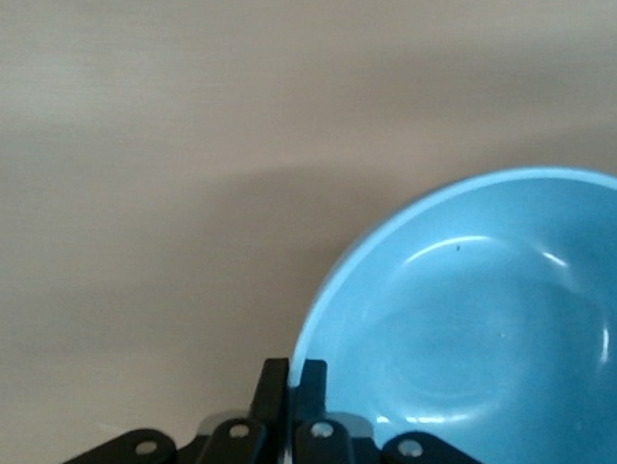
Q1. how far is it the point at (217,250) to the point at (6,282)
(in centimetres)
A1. ~10.8cm

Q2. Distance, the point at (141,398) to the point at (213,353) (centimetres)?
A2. ~4.7cm

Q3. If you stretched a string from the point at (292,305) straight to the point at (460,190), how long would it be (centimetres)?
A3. ~13.8cm

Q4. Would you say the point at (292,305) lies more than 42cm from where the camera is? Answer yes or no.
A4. no

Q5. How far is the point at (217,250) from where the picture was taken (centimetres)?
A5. ~26.8cm

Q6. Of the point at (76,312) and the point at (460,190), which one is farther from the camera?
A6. the point at (76,312)

